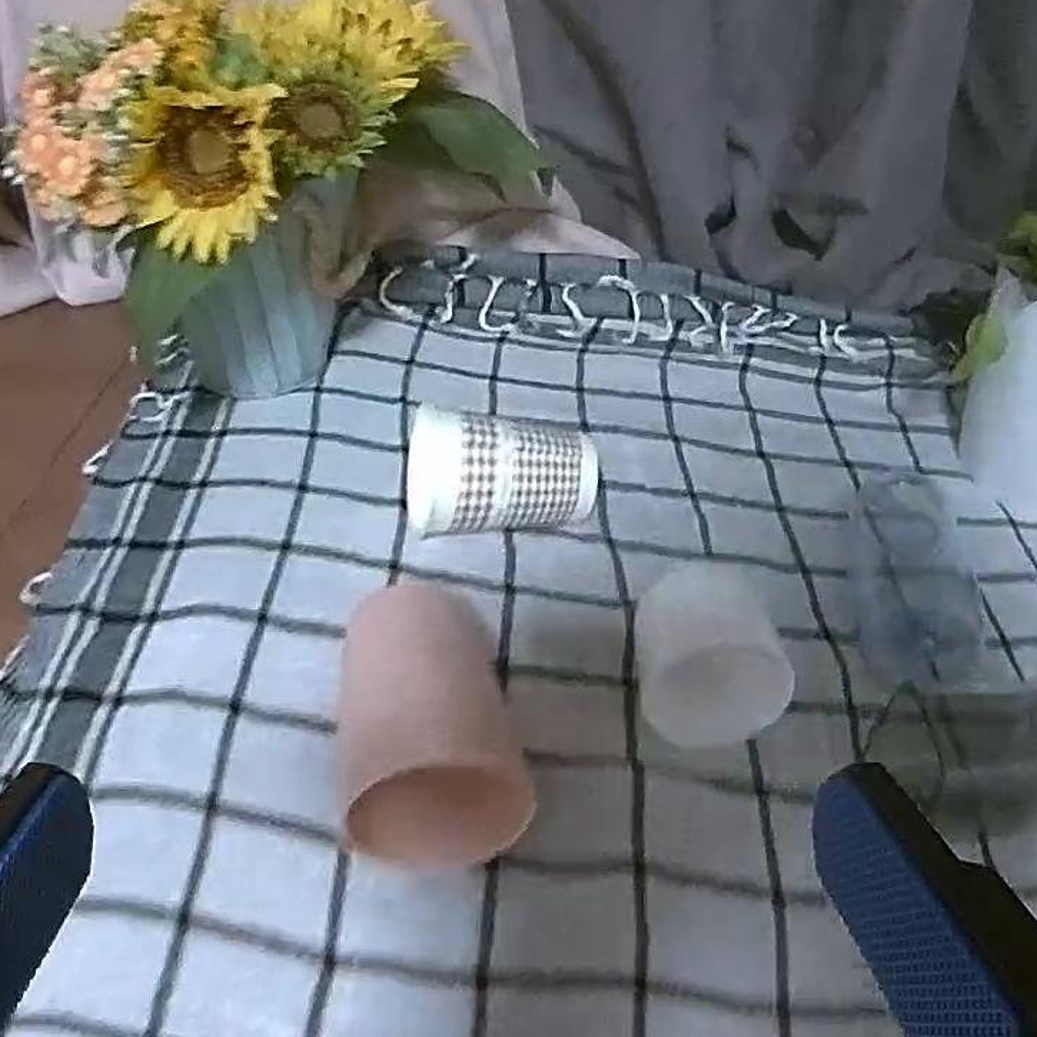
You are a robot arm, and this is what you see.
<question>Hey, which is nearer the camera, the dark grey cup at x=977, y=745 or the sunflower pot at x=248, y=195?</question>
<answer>The dark grey cup</answer>
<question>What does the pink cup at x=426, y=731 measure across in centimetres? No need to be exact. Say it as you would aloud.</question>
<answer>Seven centimetres</answer>
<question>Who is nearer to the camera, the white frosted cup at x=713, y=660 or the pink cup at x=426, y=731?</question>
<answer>The pink cup</answer>
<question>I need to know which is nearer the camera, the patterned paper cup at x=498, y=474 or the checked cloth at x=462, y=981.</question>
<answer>The checked cloth</answer>
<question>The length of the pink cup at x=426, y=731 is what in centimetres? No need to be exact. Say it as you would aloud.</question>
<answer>Twelve centimetres</answer>
